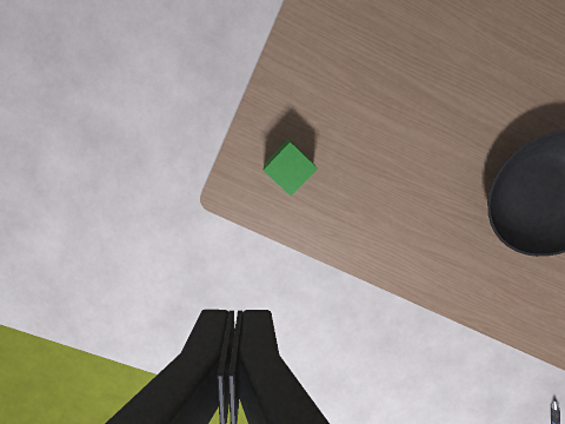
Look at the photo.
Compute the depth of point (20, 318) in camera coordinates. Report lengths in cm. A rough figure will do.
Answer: ~46 cm
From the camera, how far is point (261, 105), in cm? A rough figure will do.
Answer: ~39 cm
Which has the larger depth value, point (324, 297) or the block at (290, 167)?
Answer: point (324, 297)
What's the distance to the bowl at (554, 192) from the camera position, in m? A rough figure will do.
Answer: ~0.43 m
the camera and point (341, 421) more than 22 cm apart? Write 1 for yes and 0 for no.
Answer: 1
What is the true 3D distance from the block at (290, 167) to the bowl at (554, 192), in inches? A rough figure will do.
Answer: ~12 in
